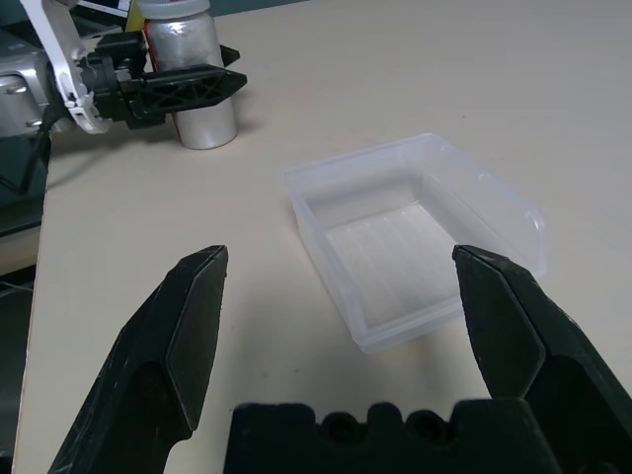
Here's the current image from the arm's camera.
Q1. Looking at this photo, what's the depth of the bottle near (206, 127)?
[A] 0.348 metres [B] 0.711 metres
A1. A

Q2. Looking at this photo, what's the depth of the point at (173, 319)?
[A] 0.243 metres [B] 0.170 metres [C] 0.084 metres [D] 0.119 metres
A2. C

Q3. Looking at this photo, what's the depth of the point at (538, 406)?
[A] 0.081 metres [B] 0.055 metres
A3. A

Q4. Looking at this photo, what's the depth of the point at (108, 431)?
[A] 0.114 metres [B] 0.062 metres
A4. B

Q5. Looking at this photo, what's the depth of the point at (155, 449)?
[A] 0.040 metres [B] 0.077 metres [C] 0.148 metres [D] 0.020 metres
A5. B

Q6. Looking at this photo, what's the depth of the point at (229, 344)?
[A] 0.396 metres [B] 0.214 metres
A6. B

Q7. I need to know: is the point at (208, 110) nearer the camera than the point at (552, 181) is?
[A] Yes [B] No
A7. B

